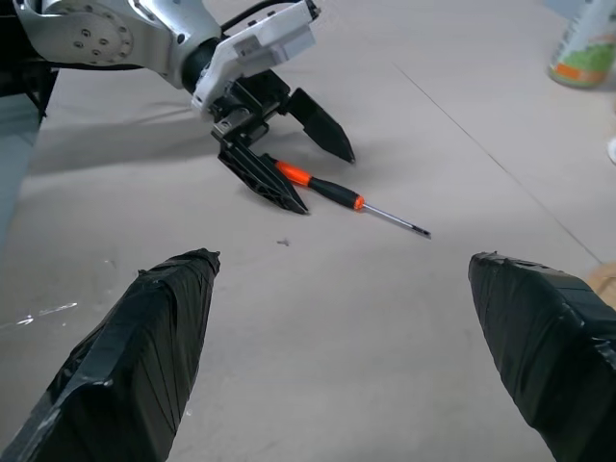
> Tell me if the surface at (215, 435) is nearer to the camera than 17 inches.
Yes
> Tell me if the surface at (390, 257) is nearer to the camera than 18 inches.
Yes
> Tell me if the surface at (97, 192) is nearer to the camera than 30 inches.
Yes
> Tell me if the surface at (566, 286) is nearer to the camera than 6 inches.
Yes
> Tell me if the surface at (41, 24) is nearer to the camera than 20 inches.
Yes
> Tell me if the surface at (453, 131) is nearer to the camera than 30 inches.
Yes
